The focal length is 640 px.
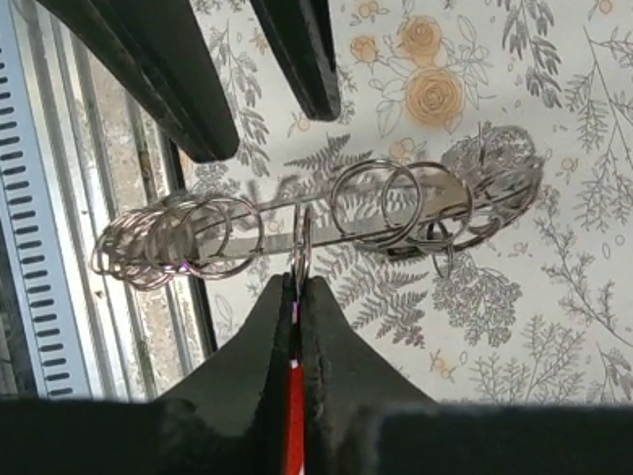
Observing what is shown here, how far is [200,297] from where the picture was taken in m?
0.462

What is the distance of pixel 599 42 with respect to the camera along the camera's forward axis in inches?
16.43

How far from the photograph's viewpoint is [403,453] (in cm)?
3.3

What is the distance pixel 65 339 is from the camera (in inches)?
18.24

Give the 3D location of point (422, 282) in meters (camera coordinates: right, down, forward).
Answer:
(0.073, 0.031, 0.442)

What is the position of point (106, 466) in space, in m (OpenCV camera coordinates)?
(-0.011, 0.011, 0.032)

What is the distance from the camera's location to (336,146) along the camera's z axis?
436 millimetres

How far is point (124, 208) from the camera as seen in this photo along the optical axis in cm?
45.0

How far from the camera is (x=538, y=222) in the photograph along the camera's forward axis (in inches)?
17.05

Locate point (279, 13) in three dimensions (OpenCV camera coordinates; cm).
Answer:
(-0.6, -3.8, 10.7)

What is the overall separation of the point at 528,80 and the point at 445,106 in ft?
0.188

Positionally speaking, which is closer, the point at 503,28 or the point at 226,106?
the point at 226,106

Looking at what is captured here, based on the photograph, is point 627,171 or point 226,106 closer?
point 226,106

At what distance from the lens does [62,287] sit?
459 millimetres

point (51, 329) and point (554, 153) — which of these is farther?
point (51, 329)

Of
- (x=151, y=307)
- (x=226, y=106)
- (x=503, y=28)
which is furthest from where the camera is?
(x=151, y=307)

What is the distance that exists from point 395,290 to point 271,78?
170 millimetres

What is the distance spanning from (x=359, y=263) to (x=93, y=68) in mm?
233

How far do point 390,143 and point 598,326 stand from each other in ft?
0.619

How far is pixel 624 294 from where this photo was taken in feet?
1.426

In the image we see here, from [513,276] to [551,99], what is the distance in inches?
4.80

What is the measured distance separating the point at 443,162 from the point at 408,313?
107 millimetres

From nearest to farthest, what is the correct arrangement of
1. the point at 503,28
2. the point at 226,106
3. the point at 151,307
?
the point at 226,106
the point at 503,28
the point at 151,307
